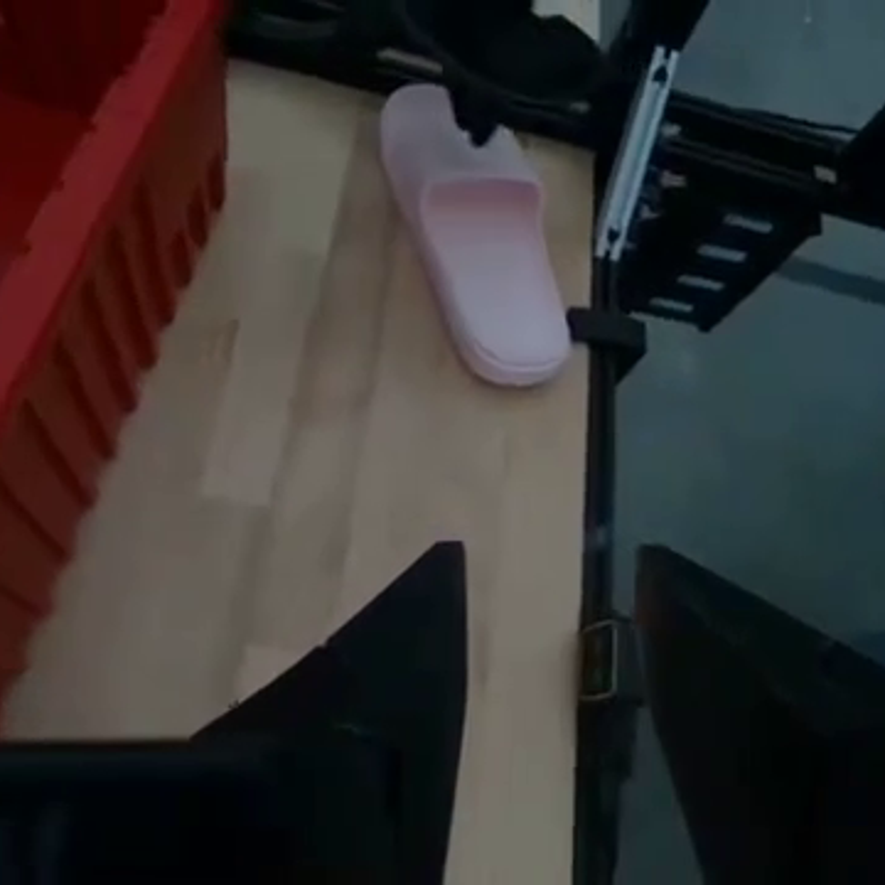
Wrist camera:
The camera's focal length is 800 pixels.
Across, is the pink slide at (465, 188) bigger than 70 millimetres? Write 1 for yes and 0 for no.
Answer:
1
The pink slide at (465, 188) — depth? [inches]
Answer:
21.9 inches
